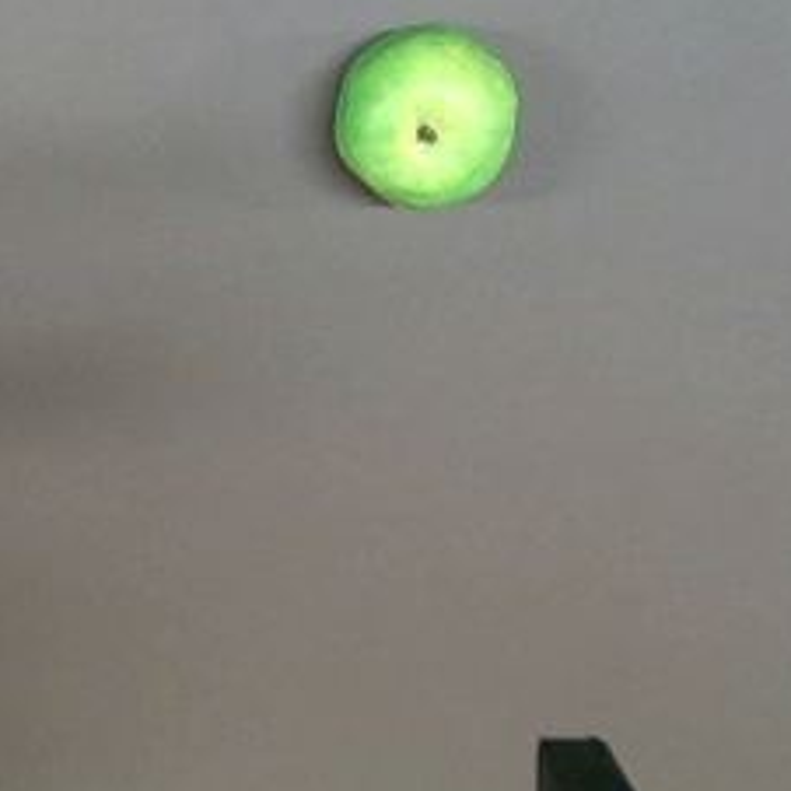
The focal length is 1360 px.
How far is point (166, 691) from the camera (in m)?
0.700
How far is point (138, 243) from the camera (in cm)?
64.3
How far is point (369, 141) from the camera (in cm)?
57.0
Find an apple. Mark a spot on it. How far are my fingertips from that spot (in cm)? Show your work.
Where the fingertips would meet: pixel (139, 768), depth: about 16.4 cm
Apple: pixel (425, 96), depth: about 56.1 cm
Forward = object depth - fingertip depth = 56.1 - 16.4 = 39.7 cm
Right of the fingertips: about 9.2 cm
Down from the fingertips: about -13.4 cm
Straight-line distance = sqrt(forward^2 + right^2 + down^2) = sqrt(39.7^2 + 9.2^2 + (-13.4)^2) = 42.9 cm
